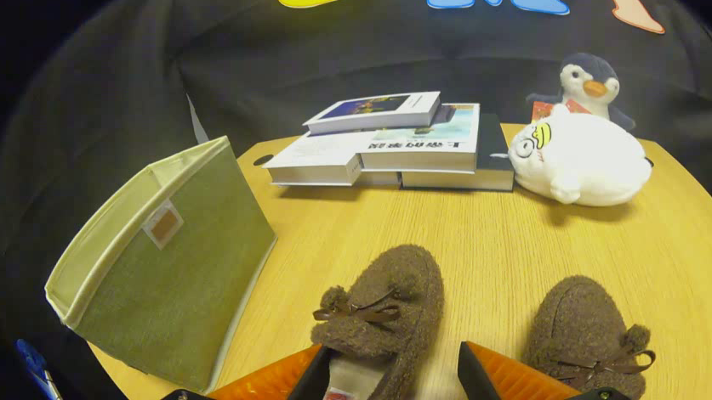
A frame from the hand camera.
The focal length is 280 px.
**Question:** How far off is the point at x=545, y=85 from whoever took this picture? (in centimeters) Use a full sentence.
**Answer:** Seen from the camera, the point at x=545, y=85 lies at a depth of 50.0 centimeters.

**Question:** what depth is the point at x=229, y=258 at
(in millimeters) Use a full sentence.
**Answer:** In camera coordinates, the point at x=229, y=258 has a depth of 287 millimeters.

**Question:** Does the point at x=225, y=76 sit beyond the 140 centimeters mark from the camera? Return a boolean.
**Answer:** false

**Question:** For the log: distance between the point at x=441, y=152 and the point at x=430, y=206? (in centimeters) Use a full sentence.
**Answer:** The 3D distance between the point at x=441, y=152 and the point at x=430, y=206 comes to 8.1 centimeters.

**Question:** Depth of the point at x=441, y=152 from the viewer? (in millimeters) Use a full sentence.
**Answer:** In this image, the depth of the point at x=441, y=152 is roughly 333 millimeters.

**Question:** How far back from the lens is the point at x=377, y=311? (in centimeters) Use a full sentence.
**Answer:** The point at x=377, y=311 is at a depth of 16.6 centimeters.

